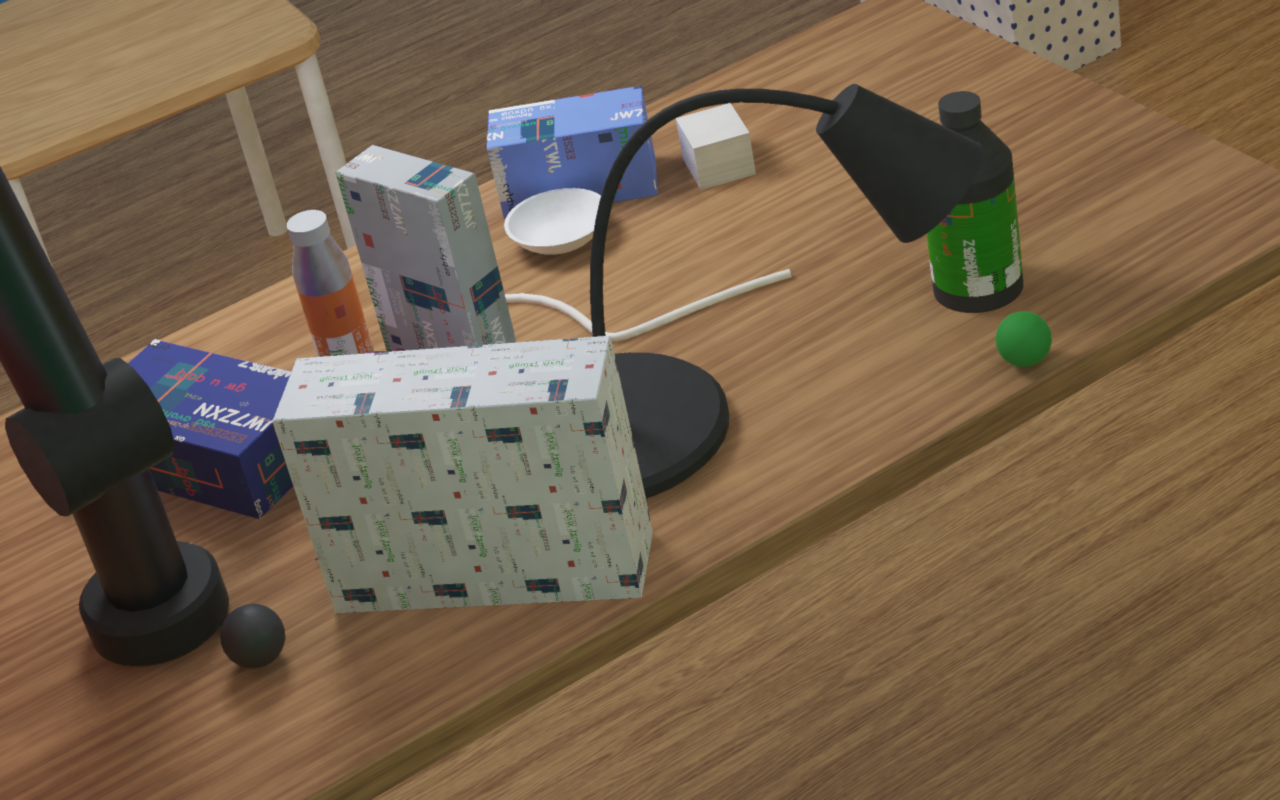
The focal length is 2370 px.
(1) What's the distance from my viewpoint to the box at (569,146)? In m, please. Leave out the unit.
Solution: 1.95
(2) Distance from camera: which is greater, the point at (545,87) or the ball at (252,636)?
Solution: point at (545,87)
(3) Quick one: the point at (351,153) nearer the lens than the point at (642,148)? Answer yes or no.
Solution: no
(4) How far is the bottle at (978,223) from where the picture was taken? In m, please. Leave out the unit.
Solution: 1.72
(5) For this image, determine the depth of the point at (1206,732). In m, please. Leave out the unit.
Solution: 2.30
